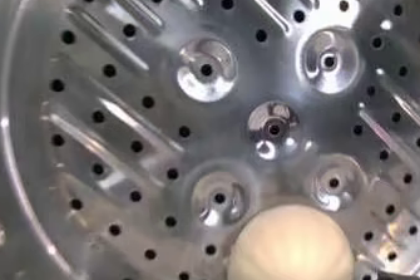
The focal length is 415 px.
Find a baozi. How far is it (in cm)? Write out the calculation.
Location: (289, 263)
Opposite edges: (229, 263), (353, 263)
Apparent span = 353 - 229 = 124 px
True span: about 7.7 cm
Depth = focal length * true span / apparent span = 415 * 7.7 / 124 = 25.8 cm
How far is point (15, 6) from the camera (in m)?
0.19
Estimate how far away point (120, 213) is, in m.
0.24
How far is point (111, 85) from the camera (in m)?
0.22
